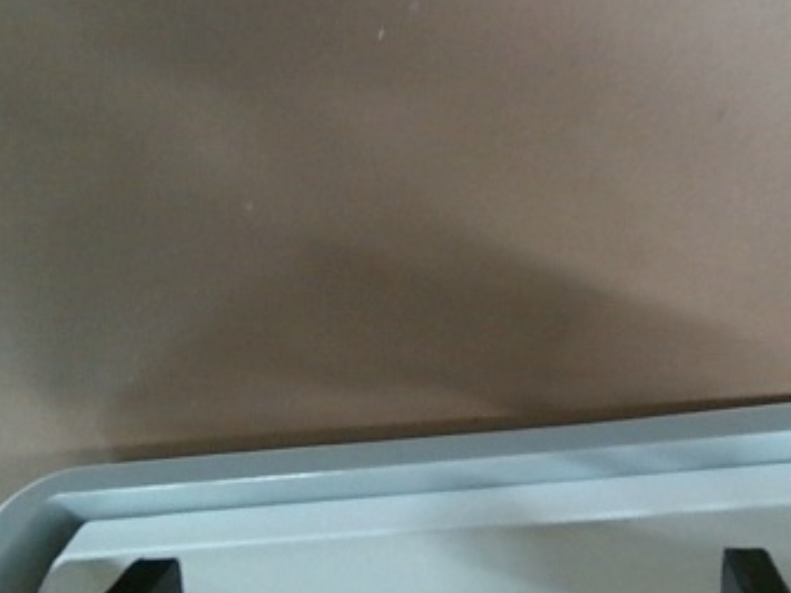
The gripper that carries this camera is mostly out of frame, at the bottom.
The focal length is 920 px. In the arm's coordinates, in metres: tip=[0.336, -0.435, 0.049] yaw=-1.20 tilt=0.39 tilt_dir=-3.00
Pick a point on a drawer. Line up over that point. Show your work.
Drawer: at (653, 467)
Spot straight below the gripper: (492, 391)
Gap right in the picture ~ 0.037 m
Gap up in the picture ~ -0.005 m
Picture right, in the arm's axes = (cos(yaw), sin(yaw)) = (cos(-1.20), sin(-1.20)) = (0.362, -0.932)
Picture up, in the arm's axes = (-sin(yaw), cos(yaw)) = (0.932, 0.362)
Move = gap right * picture right + gap up * picture up = 0.037 * (0.362, -0.932) + (-0.005) * (0.932, 0.362) = (0.009, -0.036) m
New position = tip + move = (0.336, -0.435) + (0.009, -0.036) = (0.345, -0.471) m
Length of the move = sqrt(0.009**2 + (-0.036)**2) = 0.037 m
Lined up before the move (within 0.02 m)? 0.037 >= 0.02, so no
